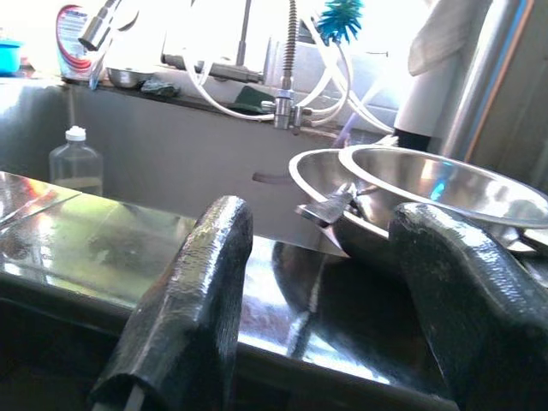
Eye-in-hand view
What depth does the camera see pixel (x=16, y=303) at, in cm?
14.4 cm
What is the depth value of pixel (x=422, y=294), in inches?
3.3 in
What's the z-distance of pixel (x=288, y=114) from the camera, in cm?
45.6 cm
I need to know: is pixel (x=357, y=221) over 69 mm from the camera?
yes
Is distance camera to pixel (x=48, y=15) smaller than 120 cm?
yes
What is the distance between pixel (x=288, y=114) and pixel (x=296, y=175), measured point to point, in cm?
27.5 cm
